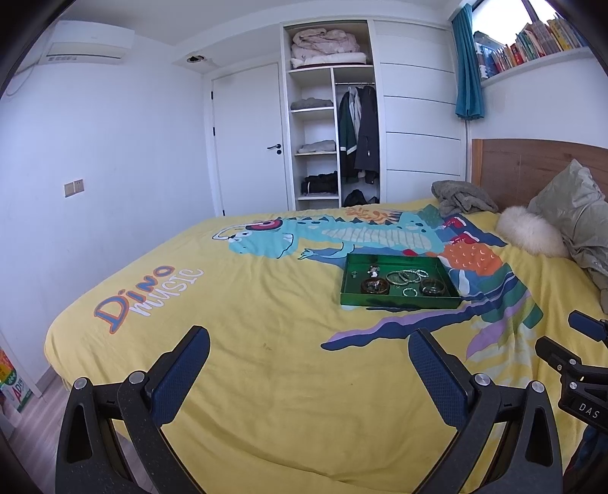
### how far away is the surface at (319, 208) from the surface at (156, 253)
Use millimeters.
Best guess: 1456 millimeters.

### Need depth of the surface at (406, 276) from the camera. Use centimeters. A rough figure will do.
That's 63 centimeters.

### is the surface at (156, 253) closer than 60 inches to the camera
yes

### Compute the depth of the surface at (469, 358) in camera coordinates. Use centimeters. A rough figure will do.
Its depth is about 34 centimeters.

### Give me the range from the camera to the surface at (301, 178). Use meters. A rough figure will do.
Roughly 2.05 meters.

